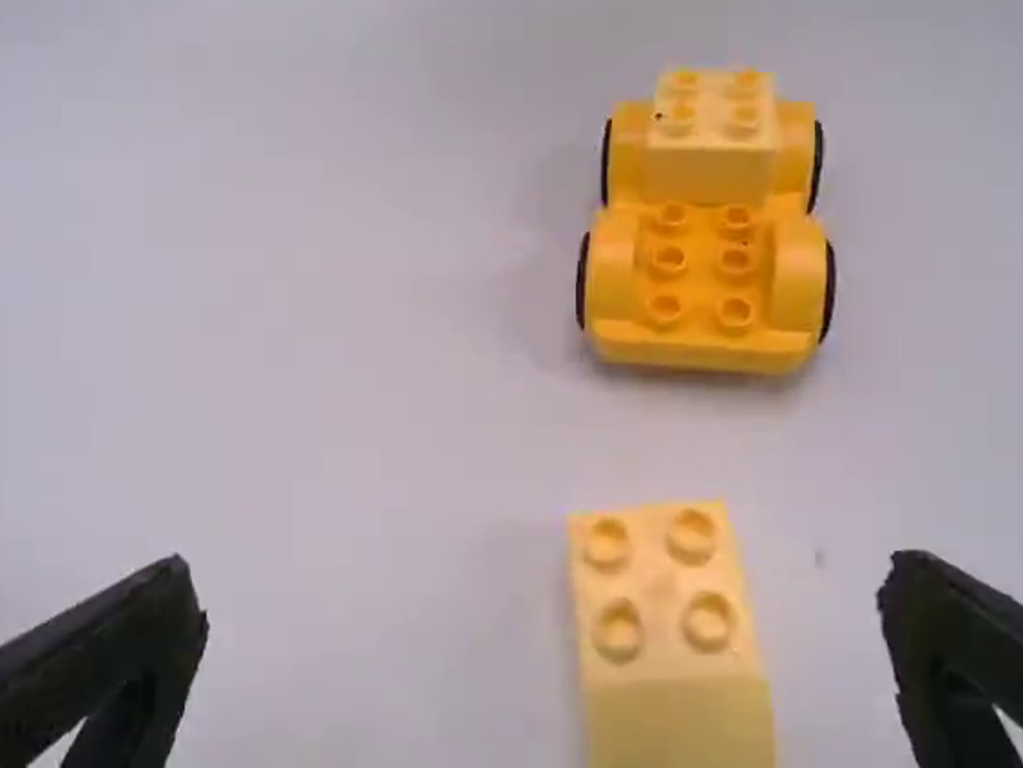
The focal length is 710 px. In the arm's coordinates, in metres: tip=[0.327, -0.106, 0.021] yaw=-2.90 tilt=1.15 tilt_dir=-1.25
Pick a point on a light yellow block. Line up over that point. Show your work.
Light yellow block: pixel (676, 696)
Spot straight below the gripper: (584, 675)
Offset right in the picture: about 0.016 m
Offset up in the picture: about -0.004 m
Picture right, in the arm's axes = (cos(yaw), sin(yaw)) = (cos(-2.90), sin(-2.90)) = (-0.971, -0.239)
Picture up, in the arm's axes = (-sin(yaw), cos(yaw)) = (0.239, -0.971)
Move = offset right * picture right + offset up * picture up = 0.016 * (-0.971, -0.239) + (-0.004) * (0.239, -0.971) = (-0.016, 0.000) m
New position = tip + move = (0.327, -0.106) + (-0.016, 0.000) = (0.311, -0.106) m
Length of the move = sqrt((-0.016)^2 + 0.000^2) = 0.016 m
Lined up before the move (within 0.02 m)? 0.016 < 0.02, so yes
